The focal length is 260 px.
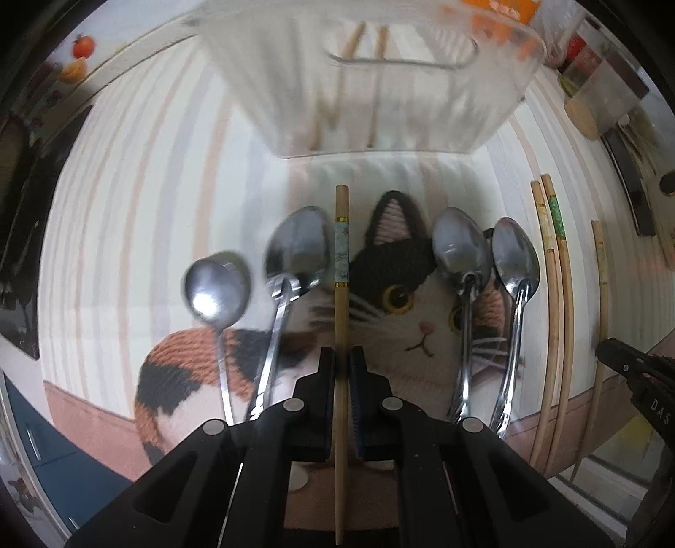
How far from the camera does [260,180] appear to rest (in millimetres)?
152

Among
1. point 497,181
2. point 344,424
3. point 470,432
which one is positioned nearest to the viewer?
point 470,432

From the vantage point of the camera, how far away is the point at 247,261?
0.145m

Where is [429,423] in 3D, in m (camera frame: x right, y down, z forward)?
(0.027, 0.041, 0.064)

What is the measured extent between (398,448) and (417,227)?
0.118 metres

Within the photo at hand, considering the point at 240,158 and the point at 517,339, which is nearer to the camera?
the point at 517,339

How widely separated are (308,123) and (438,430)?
5.88 inches

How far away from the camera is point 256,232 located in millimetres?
147

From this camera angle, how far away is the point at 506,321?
13.3 centimetres

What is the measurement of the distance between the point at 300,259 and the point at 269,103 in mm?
85

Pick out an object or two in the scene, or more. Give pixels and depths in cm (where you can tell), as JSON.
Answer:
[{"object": "clear plastic basket", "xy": [371, 76]}, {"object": "cat-print mat", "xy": [404, 312], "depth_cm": 13.7}, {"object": "pale teal band", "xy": [341, 261]}]

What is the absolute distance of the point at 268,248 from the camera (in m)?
0.142

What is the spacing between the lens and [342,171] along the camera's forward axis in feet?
0.492

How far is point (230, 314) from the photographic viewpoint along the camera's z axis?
13.9cm

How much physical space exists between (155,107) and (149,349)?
241 millimetres

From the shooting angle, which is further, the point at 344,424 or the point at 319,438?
the point at 344,424

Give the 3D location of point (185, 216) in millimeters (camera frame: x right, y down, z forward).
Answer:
(-105, -47, 151)

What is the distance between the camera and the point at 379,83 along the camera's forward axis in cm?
8.8
